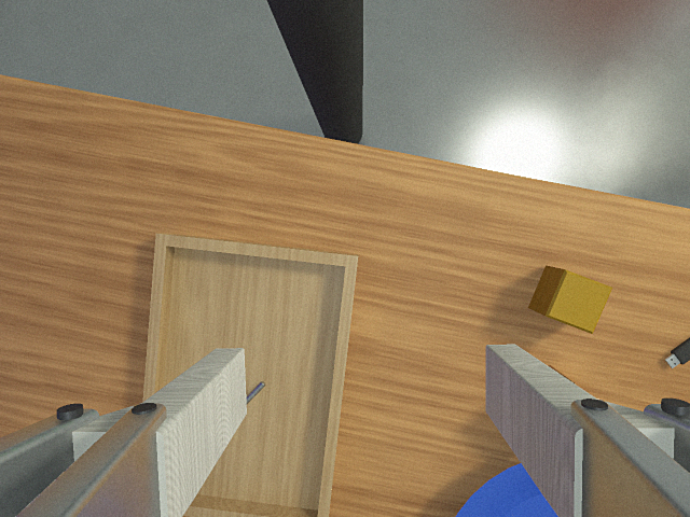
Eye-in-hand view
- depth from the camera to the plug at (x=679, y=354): 30.0 cm
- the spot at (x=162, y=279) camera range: 29.9 cm
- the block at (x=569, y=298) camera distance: 27.5 cm
